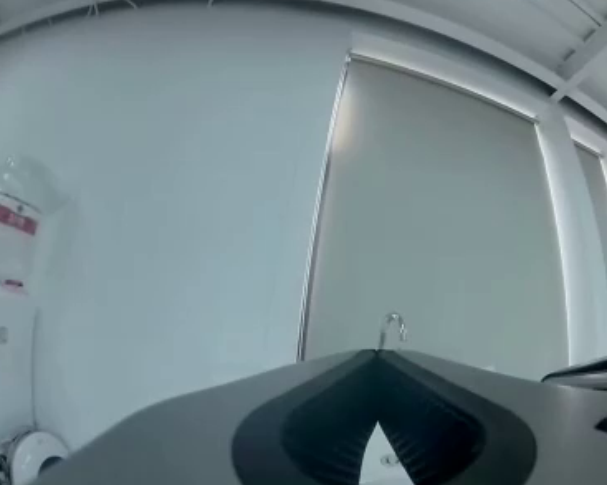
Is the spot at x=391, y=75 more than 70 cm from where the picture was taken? yes
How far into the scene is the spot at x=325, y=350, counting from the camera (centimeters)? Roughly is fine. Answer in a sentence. The camera is separated from the spot at x=325, y=350 by 93 cm.
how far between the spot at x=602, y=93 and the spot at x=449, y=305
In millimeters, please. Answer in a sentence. The straight-line distance between the spot at x=602, y=93 and the spot at x=449, y=305 is 2502 mm.
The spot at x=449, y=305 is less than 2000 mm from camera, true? yes
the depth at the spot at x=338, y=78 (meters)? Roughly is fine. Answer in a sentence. The spot at x=338, y=78 lies at roughly 1.10 m from the camera.
